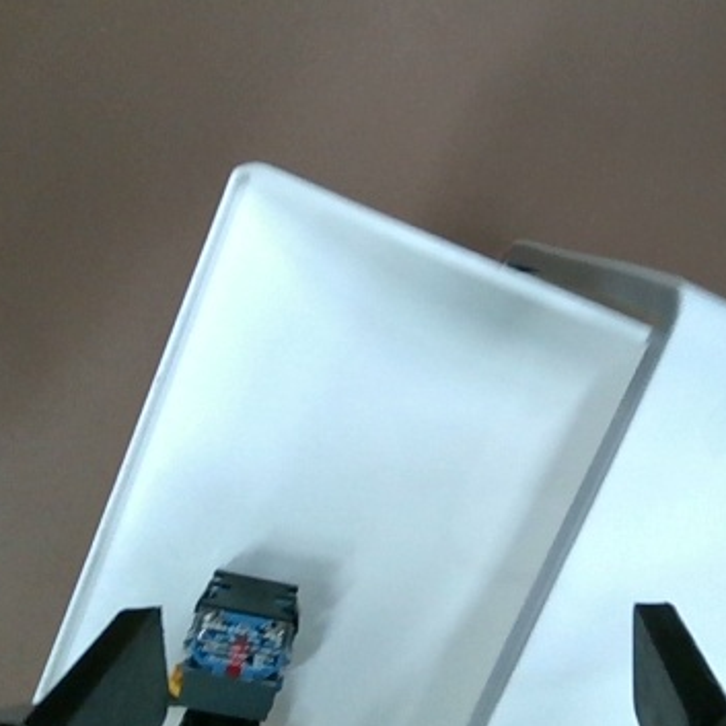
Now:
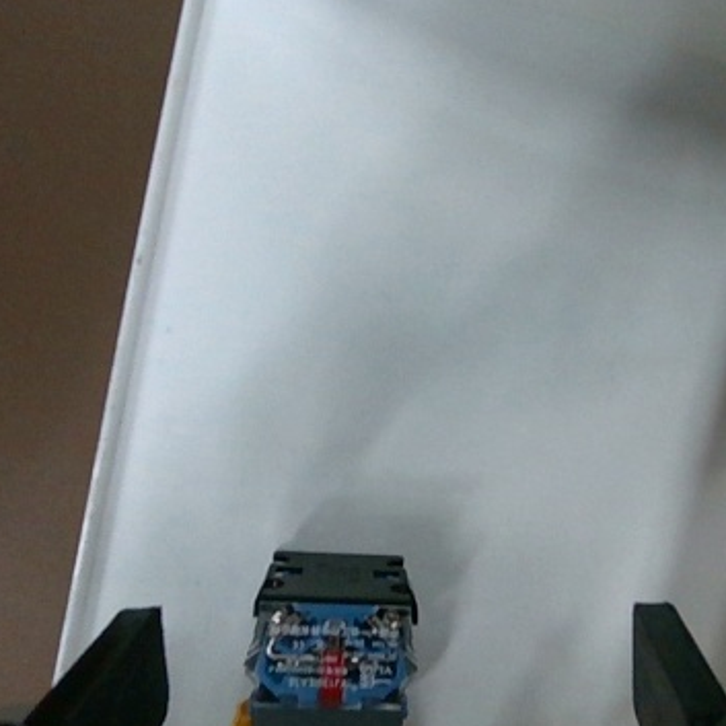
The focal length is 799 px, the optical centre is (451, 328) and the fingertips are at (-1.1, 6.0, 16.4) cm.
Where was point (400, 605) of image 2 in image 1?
[286, 622]
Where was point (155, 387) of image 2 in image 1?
[156, 456]
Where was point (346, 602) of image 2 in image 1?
[252, 614]
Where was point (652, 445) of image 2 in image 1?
[475, 539]
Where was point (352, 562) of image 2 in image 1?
[263, 586]
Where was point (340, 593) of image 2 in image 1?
[250, 608]
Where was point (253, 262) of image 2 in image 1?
[234, 388]
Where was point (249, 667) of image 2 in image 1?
[186, 644]
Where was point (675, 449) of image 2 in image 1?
[490, 543]
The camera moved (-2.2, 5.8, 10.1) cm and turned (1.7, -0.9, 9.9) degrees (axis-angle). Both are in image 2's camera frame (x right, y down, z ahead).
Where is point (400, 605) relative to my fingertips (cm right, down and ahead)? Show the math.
Match in image 1: (286, 622)
Lens distortion: small
Without the rotation = (286, 622) rotated by (-1.7, 0.9, -9.9) degrees = (353, 672)
Shift in y = 672 - 605 = 67 px
Pixels from centre = 672 - 328 = 344 px
Depth = (focal length × move down - pixels from centre × move ahead) / shift = (799 × 5.8 - 344 × 10.1) / 67 = (4634.2 - 3474.4) / 67 = 1159.8 / 67 = 17.3 cm
Right of the camera = (x - centre x) × depth / focal length = (400 - 451) × 17.3 / 799 = -1.1 cm
Down from the camera = (y - centre y) × depth / focal length = (605 - 328) × 17.3 / 799 = 6.0 cm
Offset = (right, down, depth) - fingertips = (-1.1, 6.0, 17.3) - (-1.1, 6.0, 16.4) = (0.0, 0.0, 0.9) cm
Between the fingers? maybe
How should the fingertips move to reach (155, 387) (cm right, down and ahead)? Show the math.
Match in image 1: (156, 456)
Lens distortion: small
Without the rotation = (156, 456) rotated by (-1.7, 0.9, -9.9) degrees = (197, 527)
Shift in y = 527 - 387 = 140 px
Pixels from centre = 527 - 328 = 199 px
Depth = (focal length × move down - pixels from centre × move ahead) / shift = (799 × 5.8 - 199 × 10.1) / 140 = (4634.2 - 2009.9) / 140 = 2624.3 / 140 = 18.7 cm
Right of the camera = (x - centre x) × depth / focal length = (155 - 451) × 18.7 / 799 = -6.9 cm
Down from the camera = (y - centre y) × depth / focal length = (387 - 328) × 18.7 / 799 = 1.4 cm
Offset = (right, down, depth) - fingertips = (-6.9, 1.4, 18.7) - (-1.1, 6.0, 16.4) = (-5.8, -4.6, 2.3) cm
Between the fingers? no
